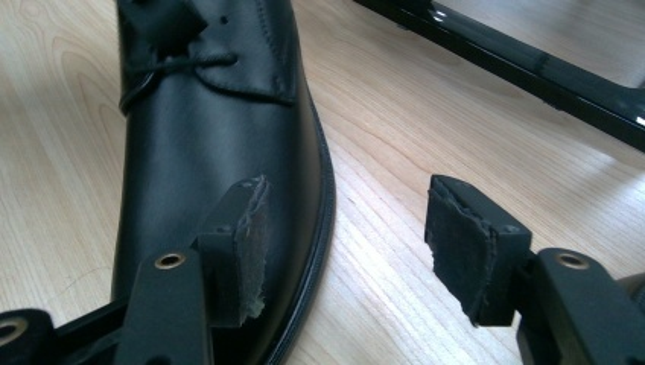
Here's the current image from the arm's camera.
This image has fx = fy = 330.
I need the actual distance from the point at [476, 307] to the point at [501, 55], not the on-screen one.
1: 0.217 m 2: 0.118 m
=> 1
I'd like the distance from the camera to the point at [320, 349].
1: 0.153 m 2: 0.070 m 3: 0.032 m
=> 1
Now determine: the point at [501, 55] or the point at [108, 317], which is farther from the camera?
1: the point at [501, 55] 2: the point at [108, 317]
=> 1
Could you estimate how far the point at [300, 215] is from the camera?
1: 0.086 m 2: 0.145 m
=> 2
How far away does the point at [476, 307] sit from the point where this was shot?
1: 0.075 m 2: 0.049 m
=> 1
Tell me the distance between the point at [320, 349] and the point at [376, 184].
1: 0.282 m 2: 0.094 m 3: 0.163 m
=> 2
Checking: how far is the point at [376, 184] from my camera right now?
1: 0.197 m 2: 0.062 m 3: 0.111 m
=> 1
